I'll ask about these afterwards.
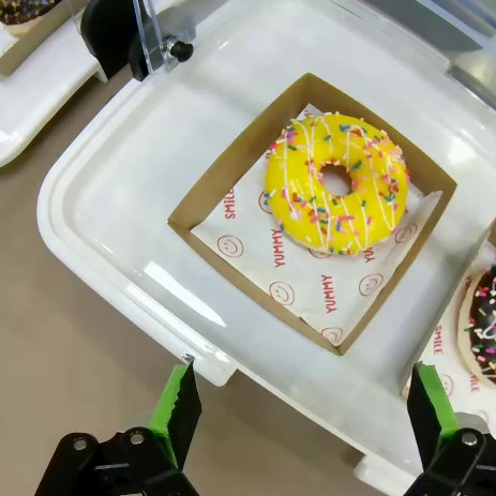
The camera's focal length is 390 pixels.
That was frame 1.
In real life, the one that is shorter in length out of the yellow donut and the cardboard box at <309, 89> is the yellow donut.
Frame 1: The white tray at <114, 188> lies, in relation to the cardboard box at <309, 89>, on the left side of it in the image.
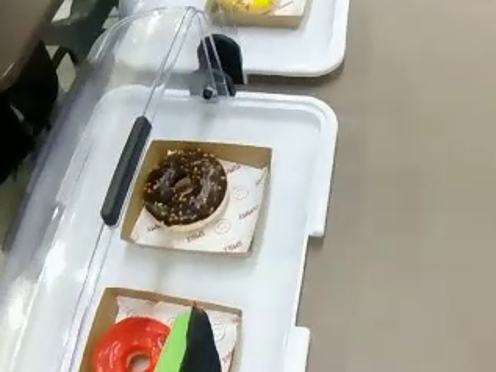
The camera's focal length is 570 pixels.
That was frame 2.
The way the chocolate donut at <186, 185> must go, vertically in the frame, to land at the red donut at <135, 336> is down.
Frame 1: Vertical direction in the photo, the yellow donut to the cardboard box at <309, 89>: up.
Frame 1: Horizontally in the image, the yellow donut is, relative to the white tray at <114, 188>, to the right.
